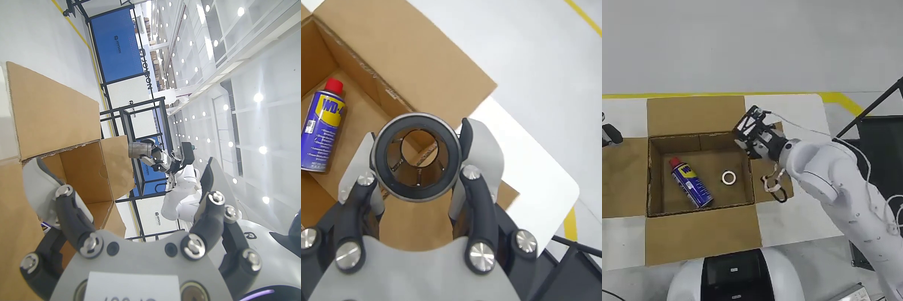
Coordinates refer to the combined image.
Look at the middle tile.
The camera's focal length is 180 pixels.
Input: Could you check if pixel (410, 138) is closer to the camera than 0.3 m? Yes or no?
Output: no
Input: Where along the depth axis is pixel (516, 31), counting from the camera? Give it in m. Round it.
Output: I'd say 1.39 m.
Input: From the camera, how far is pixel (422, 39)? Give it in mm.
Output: Estimated at 256 mm.
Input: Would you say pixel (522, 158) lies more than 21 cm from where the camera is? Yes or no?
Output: yes
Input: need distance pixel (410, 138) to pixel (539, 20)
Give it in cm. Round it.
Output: The distance is about 176 cm.
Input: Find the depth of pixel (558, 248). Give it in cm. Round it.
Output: 128 cm, roughly.
